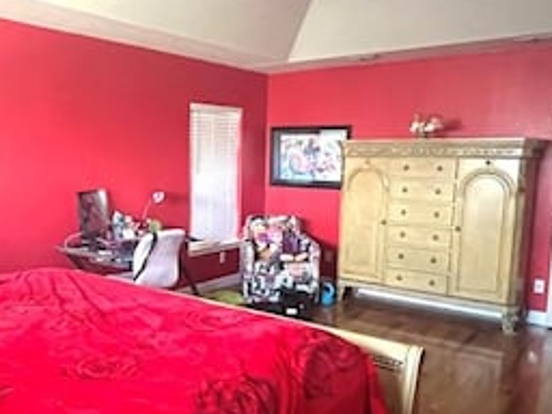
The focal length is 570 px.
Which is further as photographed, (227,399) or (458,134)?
(458,134)

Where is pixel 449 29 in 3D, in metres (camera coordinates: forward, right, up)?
(4.45, 1.20, 1.28)

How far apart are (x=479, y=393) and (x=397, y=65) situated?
2.99 meters

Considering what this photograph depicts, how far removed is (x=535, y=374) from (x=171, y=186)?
297 cm

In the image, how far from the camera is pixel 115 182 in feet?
14.1

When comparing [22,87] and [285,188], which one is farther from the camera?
[285,188]

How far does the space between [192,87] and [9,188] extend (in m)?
1.99

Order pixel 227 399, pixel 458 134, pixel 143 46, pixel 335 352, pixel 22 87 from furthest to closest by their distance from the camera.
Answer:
pixel 458 134
pixel 143 46
pixel 22 87
pixel 335 352
pixel 227 399

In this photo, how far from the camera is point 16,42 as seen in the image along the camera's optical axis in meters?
3.47

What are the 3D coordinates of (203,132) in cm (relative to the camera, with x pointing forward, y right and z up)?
(524, -71, 68)

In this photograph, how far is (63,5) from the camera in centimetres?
321

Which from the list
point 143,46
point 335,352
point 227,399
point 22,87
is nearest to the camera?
point 227,399

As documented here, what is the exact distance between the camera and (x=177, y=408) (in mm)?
1406

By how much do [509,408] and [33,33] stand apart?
3.64 metres

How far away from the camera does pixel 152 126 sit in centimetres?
456

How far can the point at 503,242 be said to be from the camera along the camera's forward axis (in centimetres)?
467

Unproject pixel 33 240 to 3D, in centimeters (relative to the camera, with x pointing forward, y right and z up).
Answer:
(370, -169, -23)

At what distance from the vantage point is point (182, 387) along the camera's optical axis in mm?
1522

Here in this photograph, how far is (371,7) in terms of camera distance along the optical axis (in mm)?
4556

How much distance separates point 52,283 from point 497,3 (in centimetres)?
347

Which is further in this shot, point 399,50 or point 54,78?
point 399,50

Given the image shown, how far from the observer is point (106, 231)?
13.5 ft

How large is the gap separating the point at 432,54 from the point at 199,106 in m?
2.00
